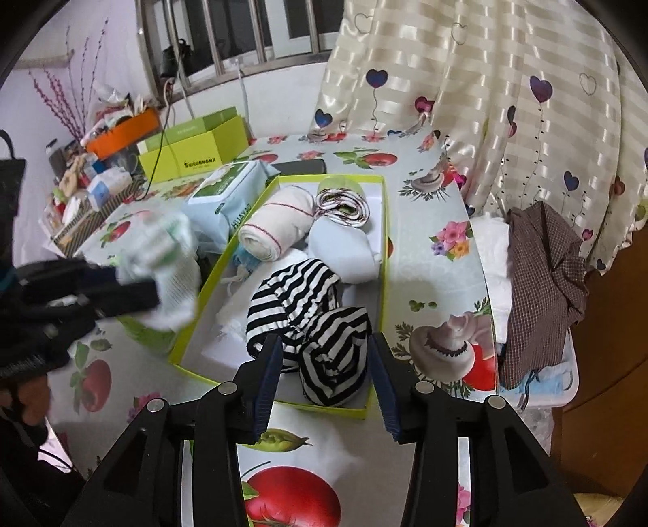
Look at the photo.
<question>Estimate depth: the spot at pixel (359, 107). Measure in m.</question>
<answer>Maybe 0.449 metres.</answer>
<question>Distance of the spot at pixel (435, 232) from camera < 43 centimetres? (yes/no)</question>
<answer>yes</answer>
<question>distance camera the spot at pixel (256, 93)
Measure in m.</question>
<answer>I'd estimate 0.498 metres.</answer>
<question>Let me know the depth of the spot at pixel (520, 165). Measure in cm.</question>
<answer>About 42.6 centimetres.</answer>
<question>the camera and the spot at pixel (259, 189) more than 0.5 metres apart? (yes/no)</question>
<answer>no</answer>
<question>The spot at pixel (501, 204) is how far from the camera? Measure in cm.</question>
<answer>51.7 centimetres.</answer>
